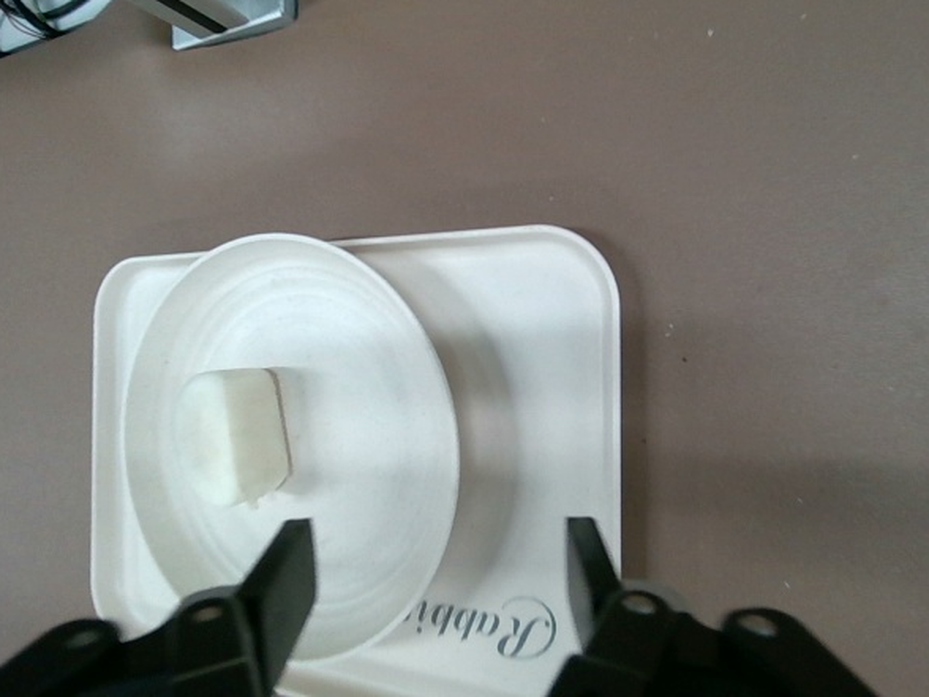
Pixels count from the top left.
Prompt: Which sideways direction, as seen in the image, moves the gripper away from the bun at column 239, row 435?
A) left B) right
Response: B) right

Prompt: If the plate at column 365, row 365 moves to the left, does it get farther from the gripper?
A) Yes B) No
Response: A) Yes

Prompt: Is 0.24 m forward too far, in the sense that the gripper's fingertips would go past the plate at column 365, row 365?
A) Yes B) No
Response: A) Yes

